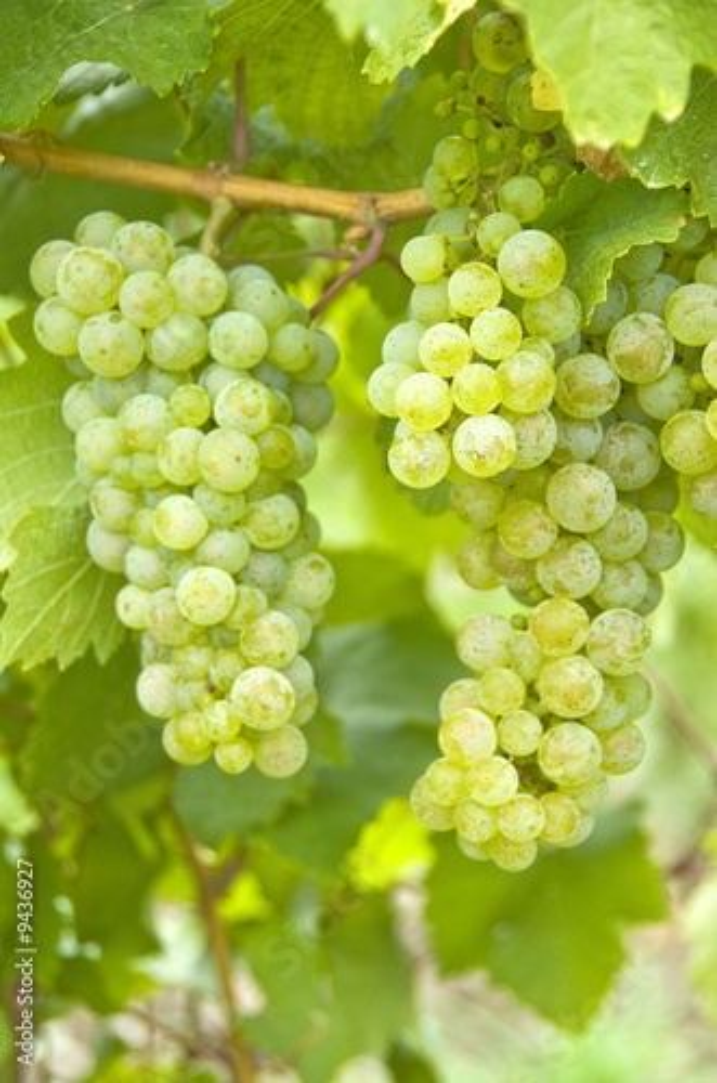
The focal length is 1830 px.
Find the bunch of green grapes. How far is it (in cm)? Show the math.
Pixel: (196, 477)
Edges: (139, 222), (265, 772)
Apparent size = sqrt((265 - 139)**2 + (772 - 222)**2) = 564 px
Physical size ~ 14.1 cm
Distance = focal length * physical size / apparent size = 1830 * 14.1 / 564 = 45.8 cm
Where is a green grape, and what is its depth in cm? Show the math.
Pixel: (531, 263)
Edges: (505, 243), (557, 286)
Apparent size = sqrt((557 - 505)**2 + (286 - 243)**2) = 67 px
Physical size ~ 1.5 cm
Distance = focal length * physical size / apparent size = 1830 * 1.5 / 67 = 41.0 cm
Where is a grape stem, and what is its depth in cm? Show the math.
Pixel: (356, 265)
Edges: (313, 317), (386, 222)
Apparent size = sqrt((386 - 313)**2 + (317 - 222)**2) = 120 px
Physical size ~ 3.2 cm
Distance = focal length * physical size / apparent size = 1830 * 3.2 / 120 = 48.8 cm
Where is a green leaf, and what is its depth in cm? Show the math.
Pixel: (546, 917)
Edges: (434, 941), (663, 893)
Apparent size = sqrt((663 - 434)**2 + (941 - 893)**2) = 234 px
Physical size ~ 9.3 cm
Distance = focal length * physical size / apparent size = 1830 * 9.3 / 234 = 72.7 cm
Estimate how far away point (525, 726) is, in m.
0.430
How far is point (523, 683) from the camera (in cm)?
43.8
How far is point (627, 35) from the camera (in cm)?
37.3
